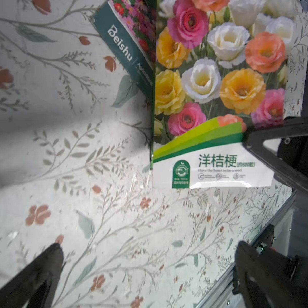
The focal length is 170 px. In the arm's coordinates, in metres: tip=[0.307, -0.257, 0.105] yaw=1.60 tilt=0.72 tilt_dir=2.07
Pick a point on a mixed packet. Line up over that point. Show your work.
Mixed packet: pixel (214, 80)
Spot straight below the gripper: (91, 201)
Error right in the picture ≈ 0.085 m
Error up in the picture ≈ 0.099 m
Picture right, in the arm's axes = (cos(yaw), sin(yaw)) = (cos(1.60), sin(1.60)) = (-0.029, 1.000)
Picture up, in the arm's axes = (-sin(yaw), cos(yaw)) = (-1.000, -0.029)
Move = error right × picture right + error up × picture up = 0.085 × (-0.029, 1.000) + 0.099 × (-1.000, -0.029) = (-0.101, 0.082) m
New position = tip + move = (0.307, -0.257) + (-0.101, 0.082) = (0.206, -0.175) m
Distance to move = √((-0.101)² + 0.082²) = 0.130 m
Lined up before moving (within 0.02 m)? 0.130 ≥ 0.02, so no
